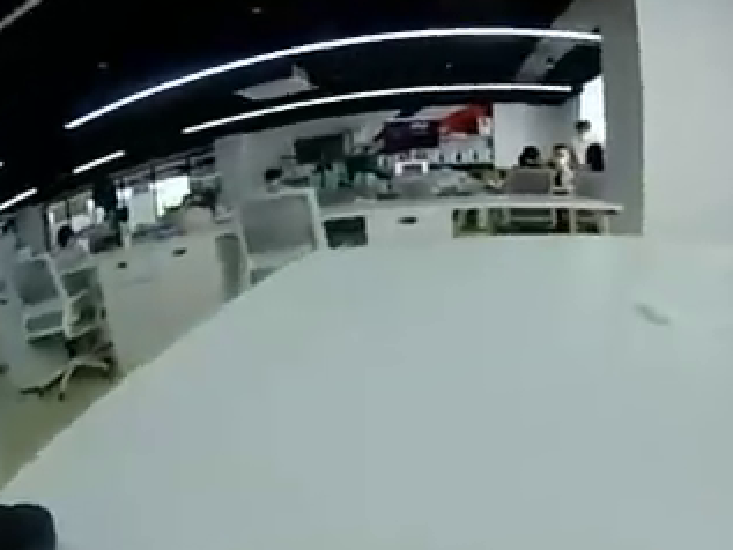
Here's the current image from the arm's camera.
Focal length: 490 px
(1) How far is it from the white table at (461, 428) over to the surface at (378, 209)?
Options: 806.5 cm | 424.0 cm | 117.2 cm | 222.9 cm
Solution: 222.9 cm
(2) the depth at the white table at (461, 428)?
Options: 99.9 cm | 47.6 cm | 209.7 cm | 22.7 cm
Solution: 22.7 cm
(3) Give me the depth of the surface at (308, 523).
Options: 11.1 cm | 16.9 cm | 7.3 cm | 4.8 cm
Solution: 16.9 cm
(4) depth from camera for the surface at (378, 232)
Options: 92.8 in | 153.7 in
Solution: 92.8 in
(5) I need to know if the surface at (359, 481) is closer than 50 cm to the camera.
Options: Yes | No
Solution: Yes
